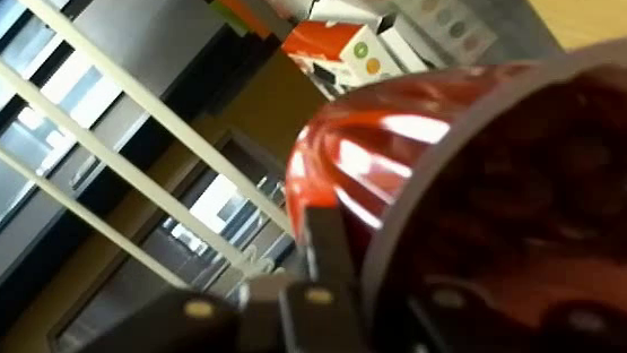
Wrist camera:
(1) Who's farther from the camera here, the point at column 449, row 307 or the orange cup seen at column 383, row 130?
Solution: orange cup seen at column 383, row 130
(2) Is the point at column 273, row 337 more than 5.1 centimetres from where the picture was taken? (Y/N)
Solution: Y
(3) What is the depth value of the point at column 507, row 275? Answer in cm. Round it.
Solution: 18
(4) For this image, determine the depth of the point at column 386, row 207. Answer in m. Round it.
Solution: 0.16
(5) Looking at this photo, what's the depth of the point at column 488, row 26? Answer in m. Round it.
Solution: 0.85
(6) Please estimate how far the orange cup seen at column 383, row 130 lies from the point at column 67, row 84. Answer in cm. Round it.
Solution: 473
